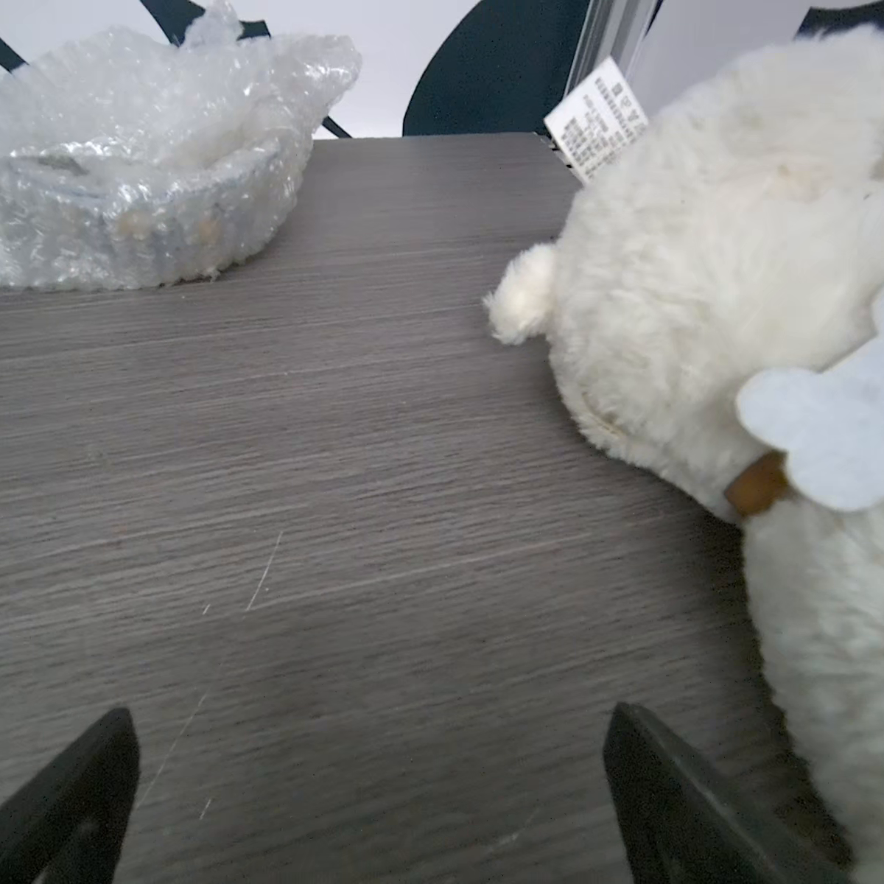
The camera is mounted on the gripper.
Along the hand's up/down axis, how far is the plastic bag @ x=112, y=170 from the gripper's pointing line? up: 9.1 cm
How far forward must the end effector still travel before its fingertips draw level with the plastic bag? 15.1 cm
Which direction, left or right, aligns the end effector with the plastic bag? left
